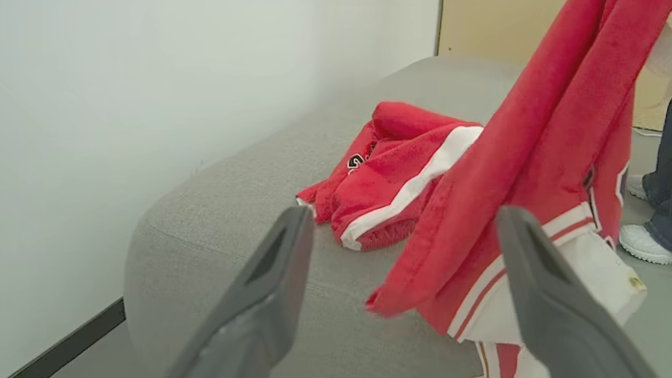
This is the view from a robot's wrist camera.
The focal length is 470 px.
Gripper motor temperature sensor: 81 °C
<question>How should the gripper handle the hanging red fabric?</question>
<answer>It should grip a fold of the fabric firmly but gently and lift it slowly to avoid snagging or dragging it.</answer>
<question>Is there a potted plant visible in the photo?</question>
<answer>No, there is no potted plant visible.</answer>
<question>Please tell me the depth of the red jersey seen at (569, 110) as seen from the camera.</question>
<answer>Approx. 25.3 cm.</answer>
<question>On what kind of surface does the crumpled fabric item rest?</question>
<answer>It rests on a grey, padded surface that resembles a seat, beside a pale wall.</answer>
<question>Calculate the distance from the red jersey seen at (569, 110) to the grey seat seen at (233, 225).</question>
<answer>Approx. 38.2 cm.</answer>
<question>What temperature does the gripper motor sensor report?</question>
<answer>81 °C</answer>
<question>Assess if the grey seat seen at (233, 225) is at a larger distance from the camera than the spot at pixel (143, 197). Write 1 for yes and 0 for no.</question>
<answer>0</answer>
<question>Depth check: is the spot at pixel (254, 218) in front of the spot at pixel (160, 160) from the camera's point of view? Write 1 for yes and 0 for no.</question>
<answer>1</answer>
